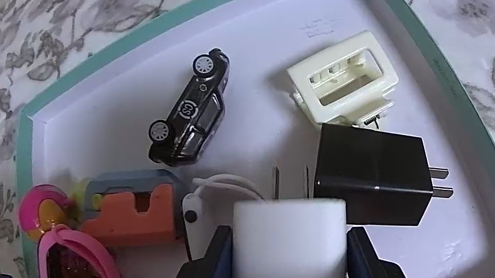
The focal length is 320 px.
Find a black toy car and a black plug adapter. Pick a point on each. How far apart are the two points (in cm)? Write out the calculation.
Black toy car: at (190, 110), depth ≈ 16.2 cm
Black plug adapter: at (370, 179), depth ≈ 13.2 cm
Offset in the image plane ≈ 9.3 cm
Depth offset = 16.2 - 13.2 = 3.0 cm
Distance = √(offset in the image plane² + depth offset²) = √(9.3² + 3.0²) = 9.8 cm
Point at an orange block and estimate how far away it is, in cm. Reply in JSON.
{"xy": [136, 213], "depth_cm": 15.9}
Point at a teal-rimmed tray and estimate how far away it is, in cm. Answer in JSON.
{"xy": [445, 76], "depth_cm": 15.5}
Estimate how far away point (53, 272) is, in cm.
13.5
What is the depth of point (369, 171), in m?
0.134
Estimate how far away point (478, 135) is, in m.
0.142
